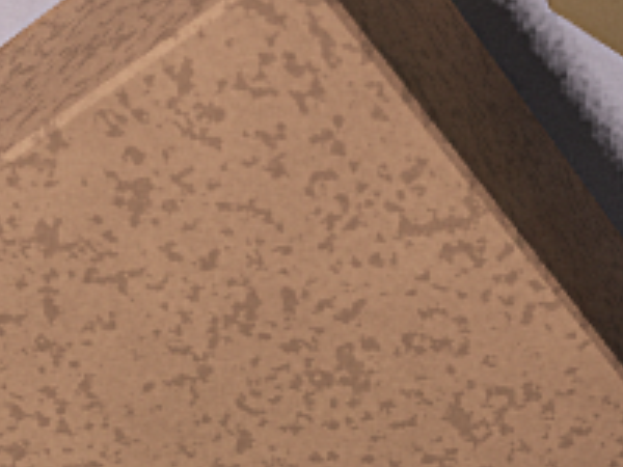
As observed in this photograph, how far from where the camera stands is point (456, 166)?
0.11 meters

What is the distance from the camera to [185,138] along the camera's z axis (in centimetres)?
10.9

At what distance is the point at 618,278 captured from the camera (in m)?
0.15

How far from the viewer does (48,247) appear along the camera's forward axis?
11.7 cm

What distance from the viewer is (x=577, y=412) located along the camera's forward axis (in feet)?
0.42

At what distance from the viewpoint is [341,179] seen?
0.11 m

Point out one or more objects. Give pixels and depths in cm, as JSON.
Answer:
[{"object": "box", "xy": [269, 350], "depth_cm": 12.4}]
